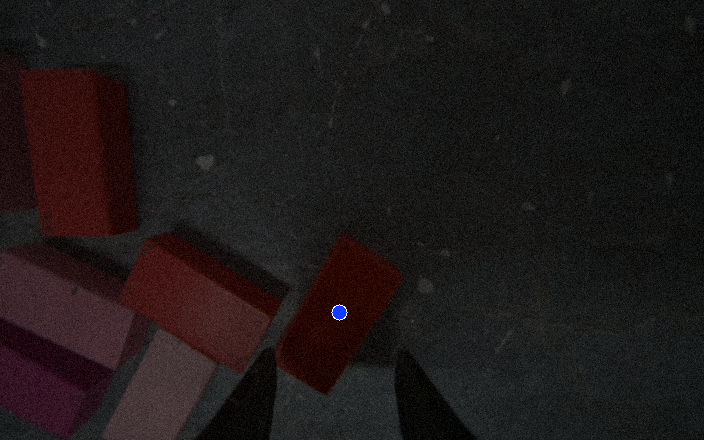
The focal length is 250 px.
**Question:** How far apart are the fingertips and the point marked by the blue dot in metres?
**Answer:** 0.017m

